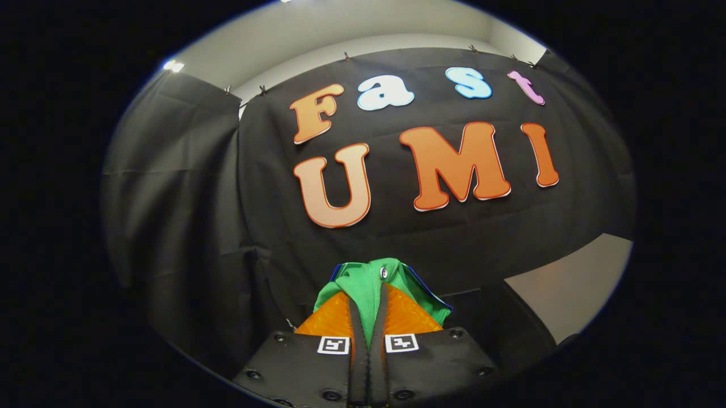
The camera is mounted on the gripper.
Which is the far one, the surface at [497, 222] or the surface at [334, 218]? The surface at [334, 218]
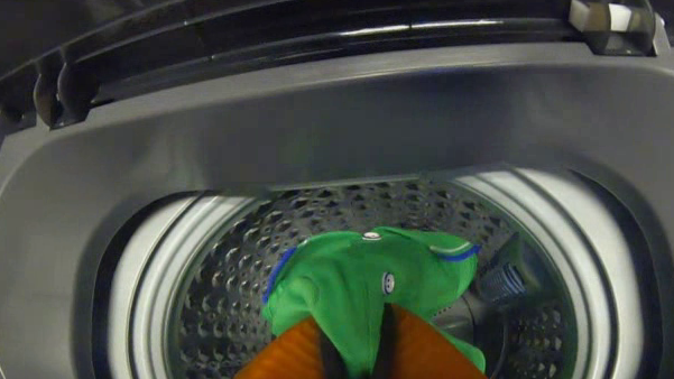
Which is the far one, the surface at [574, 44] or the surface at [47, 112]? The surface at [47, 112]
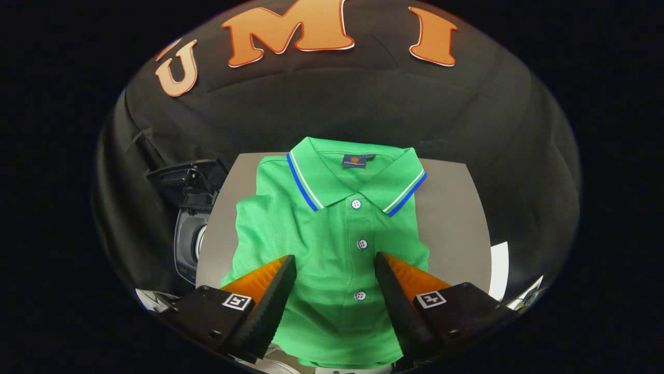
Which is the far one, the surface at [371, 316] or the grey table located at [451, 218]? The grey table located at [451, 218]
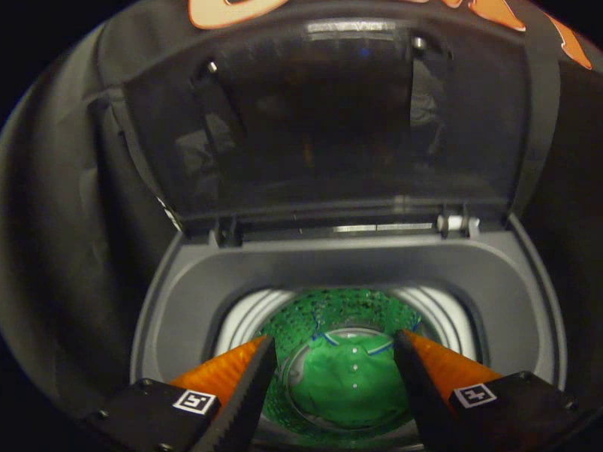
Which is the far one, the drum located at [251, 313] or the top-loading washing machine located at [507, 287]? The drum
